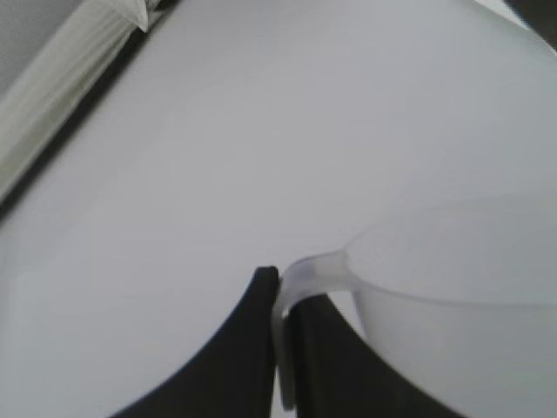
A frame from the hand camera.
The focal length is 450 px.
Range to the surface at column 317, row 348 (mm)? 81 mm
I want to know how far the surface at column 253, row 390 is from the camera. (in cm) 6.7 cm
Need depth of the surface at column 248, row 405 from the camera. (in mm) 63 mm
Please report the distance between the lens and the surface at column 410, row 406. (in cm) 6.3 cm
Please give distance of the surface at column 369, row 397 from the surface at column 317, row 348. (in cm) 1.7 cm
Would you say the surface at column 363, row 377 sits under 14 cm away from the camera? yes
